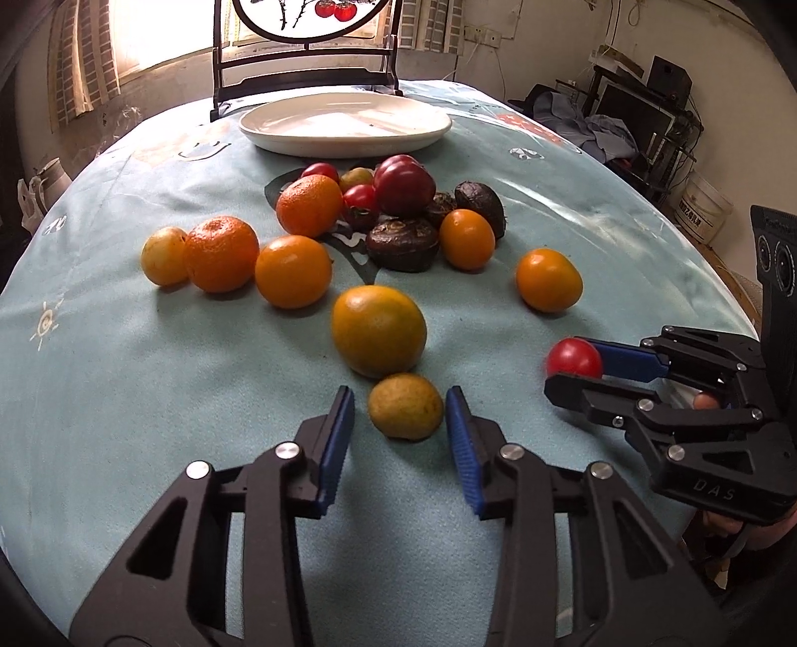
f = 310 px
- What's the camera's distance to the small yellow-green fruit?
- 10.7 cm
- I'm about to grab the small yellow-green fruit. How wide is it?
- 2.9 cm
